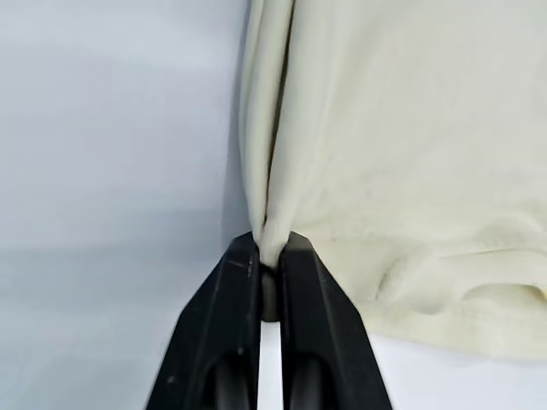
[request] depth of point (386, 222)
[reply] about 10.3 cm
[request] ok so point (217, 277) and point (487, 236), which one is further away from the camera in this shot
[reply] point (487, 236)
[request] Camera-to-point (310, 209) range?
[reply] about 9.3 cm
[request] Point (397, 317) vs point (234, 81): how much deeper into the scene is the first?
[reply] about 3.1 cm
[request] How far off is point (284, 213) from whoever took this picture?
[reply] about 7.9 cm
[request] Please compute the straight-line distance between point (310, 209) and point (487, 236).
[reply] about 9.5 cm
[request] Measure how far point (386, 222) and point (234, 81) are from each other.
[reply] about 7.5 cm
